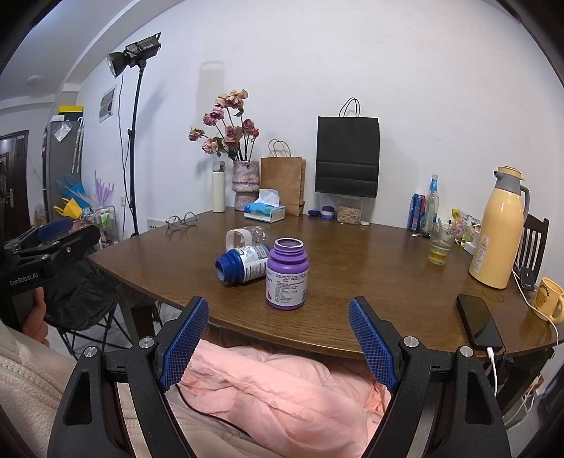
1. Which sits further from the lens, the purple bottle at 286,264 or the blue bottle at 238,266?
It would be the blue bottle.
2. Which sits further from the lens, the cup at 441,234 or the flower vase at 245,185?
It would be the flower vase.
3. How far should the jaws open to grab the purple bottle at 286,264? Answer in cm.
I'd estimate 6.0 centimeters.
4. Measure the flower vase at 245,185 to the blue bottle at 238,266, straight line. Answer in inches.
Around 27.2 inches, point to point.
